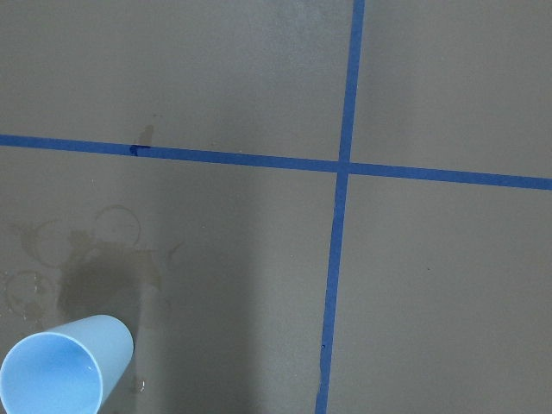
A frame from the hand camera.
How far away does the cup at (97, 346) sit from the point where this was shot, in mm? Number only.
300
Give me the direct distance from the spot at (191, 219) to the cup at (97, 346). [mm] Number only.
127
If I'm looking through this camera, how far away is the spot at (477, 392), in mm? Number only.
356
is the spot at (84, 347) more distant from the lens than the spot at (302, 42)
No.
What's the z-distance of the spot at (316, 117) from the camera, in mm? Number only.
356
